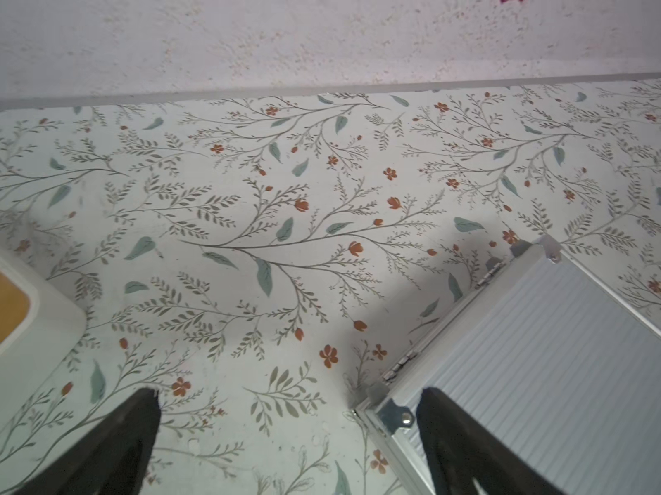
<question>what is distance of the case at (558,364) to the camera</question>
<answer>20.1 centimetres</answer>
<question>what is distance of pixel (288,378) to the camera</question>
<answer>23.6 centimetres</answer>
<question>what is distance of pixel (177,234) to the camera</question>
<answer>27.5 centimetres</answer>
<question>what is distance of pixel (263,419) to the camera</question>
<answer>22.0 centimetres</answer>
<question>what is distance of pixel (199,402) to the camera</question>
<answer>21.6 centimetres</answer>
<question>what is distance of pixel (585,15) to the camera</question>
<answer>43.0 centimetres</answer>
